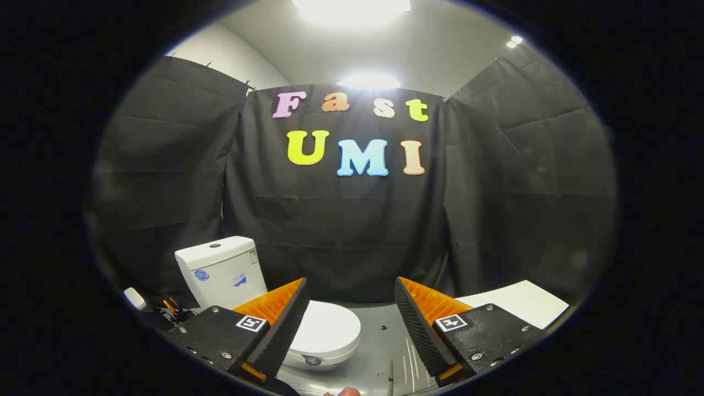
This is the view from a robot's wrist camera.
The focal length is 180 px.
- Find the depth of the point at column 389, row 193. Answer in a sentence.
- It's 1.20 metres away.
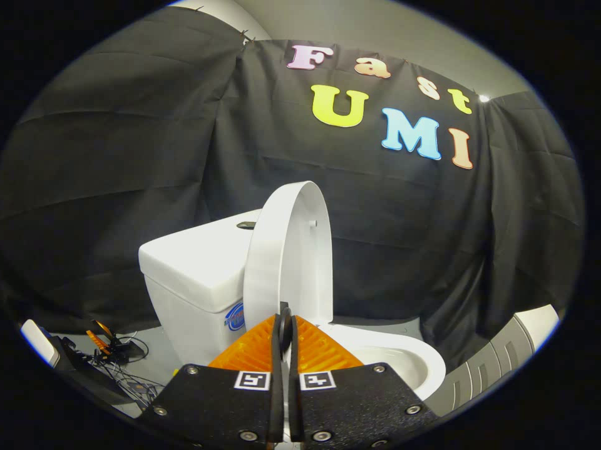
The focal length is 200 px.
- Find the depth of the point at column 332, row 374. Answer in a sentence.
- It's 0.07 metres away.
